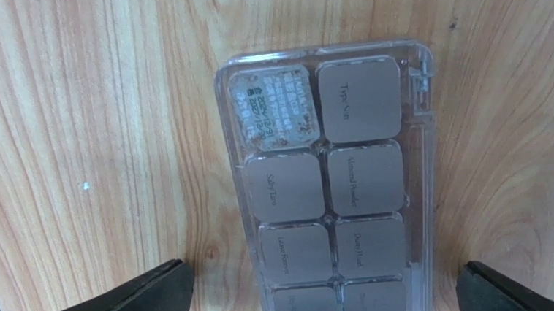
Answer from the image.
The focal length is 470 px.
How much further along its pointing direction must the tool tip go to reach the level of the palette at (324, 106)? about 1.0 cm
